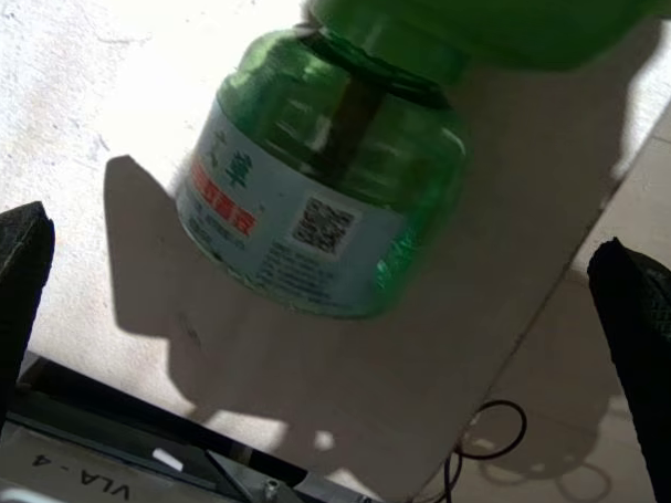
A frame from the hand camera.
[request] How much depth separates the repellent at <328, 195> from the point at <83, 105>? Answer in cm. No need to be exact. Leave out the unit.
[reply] 5
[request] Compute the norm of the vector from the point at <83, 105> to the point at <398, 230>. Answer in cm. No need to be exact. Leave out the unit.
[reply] 8
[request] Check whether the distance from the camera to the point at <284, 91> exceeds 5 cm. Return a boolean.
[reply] true
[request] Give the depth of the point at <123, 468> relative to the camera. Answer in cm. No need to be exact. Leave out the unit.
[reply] 42
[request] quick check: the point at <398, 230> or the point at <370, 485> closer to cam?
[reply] point at <398, 230>
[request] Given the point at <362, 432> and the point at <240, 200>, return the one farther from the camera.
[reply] point at <362, 432>
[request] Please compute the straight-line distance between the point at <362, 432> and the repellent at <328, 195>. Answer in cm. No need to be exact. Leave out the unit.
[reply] 9
